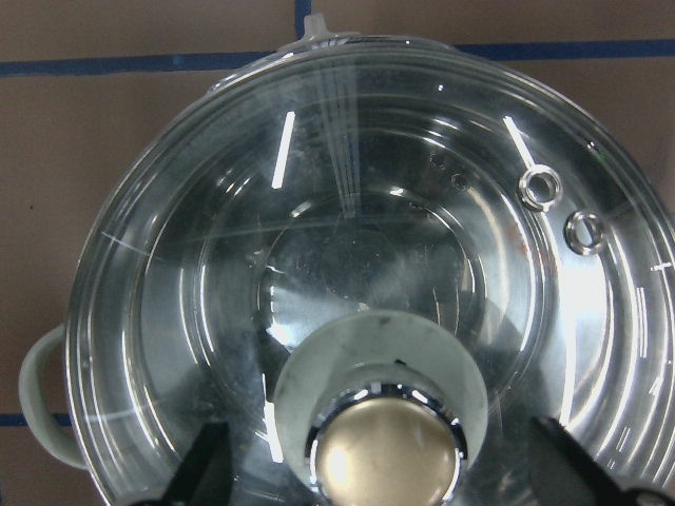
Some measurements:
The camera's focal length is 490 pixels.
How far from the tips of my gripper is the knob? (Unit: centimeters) 2.8
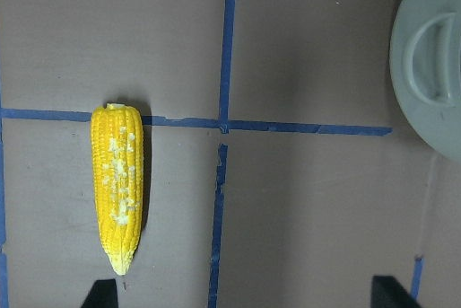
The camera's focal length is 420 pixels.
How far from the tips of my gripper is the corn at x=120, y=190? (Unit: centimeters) 26.5
